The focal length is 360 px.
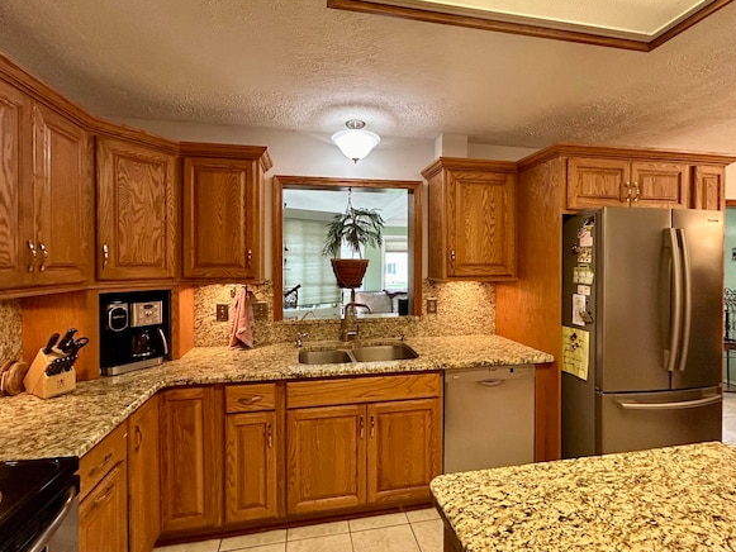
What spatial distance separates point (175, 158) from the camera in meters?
2.11

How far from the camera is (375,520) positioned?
214cm

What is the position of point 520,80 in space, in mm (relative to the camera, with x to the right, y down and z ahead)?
(805, -1040, 1904)

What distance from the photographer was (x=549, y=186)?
2.30 m

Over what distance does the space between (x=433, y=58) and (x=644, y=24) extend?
0.81m

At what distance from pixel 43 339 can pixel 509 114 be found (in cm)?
293

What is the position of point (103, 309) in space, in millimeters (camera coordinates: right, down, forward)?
(-1389, 175, 1883)

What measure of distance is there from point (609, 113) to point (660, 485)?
7.33 ft

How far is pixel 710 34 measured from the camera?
4.95 ft

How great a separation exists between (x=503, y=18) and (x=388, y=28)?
50 cm

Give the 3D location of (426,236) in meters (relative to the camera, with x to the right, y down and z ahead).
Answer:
(0.46, -0.32, 2.88)

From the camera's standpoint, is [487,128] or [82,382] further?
[487,128]

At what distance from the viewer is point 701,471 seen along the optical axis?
3.34 ft

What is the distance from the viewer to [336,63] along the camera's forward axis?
5.74ft

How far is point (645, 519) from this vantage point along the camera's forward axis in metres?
0.81

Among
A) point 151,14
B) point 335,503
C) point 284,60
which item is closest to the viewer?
point 151,14

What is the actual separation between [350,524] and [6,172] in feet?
7.59

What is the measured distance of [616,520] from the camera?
80cm

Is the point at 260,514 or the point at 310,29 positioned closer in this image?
the point at 310,29

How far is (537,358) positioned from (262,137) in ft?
7.92

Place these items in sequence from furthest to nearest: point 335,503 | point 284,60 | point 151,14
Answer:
1. point 335,503
2. point 284,60
3. point 151,14

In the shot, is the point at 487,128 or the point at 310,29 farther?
the point at 487,128

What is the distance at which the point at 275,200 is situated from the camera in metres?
2.64
